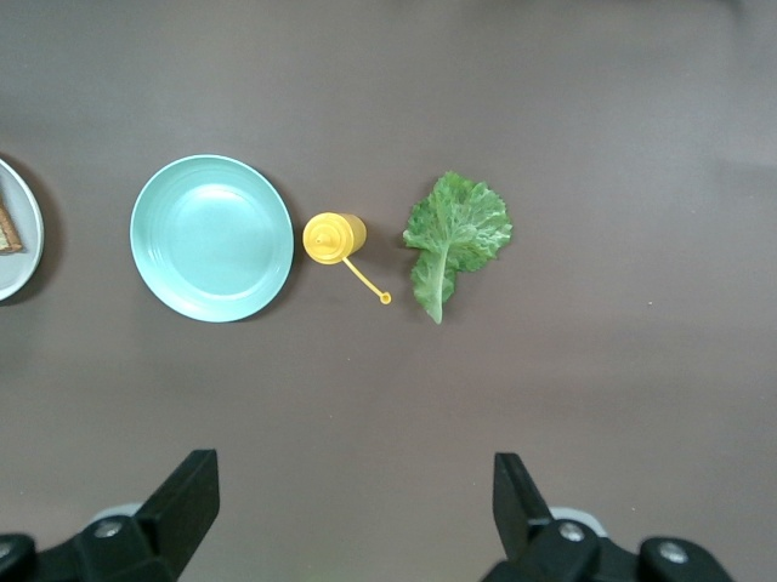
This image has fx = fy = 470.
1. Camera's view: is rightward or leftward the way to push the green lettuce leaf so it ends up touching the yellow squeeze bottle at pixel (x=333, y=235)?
leftward
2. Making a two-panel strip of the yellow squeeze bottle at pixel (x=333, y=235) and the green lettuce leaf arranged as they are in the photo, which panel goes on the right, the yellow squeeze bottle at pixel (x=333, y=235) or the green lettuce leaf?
the green lettuce leaf
